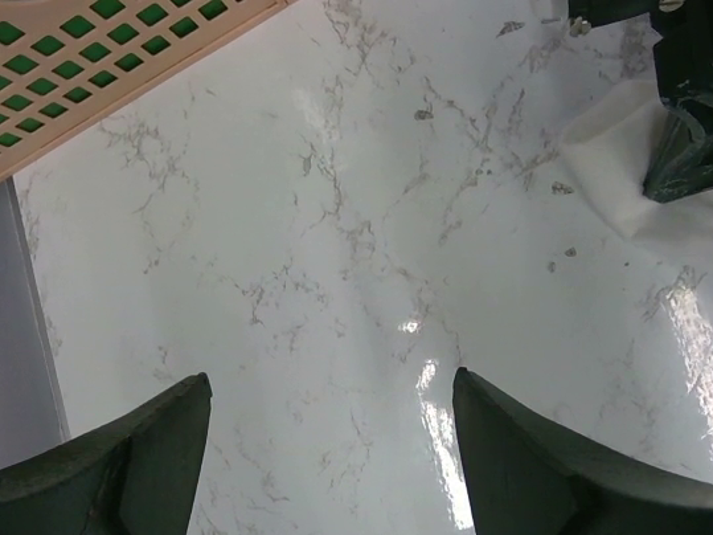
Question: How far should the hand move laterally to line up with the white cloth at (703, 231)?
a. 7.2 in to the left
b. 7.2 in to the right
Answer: b

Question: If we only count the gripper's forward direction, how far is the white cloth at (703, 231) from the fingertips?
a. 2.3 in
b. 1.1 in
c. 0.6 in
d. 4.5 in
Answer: d

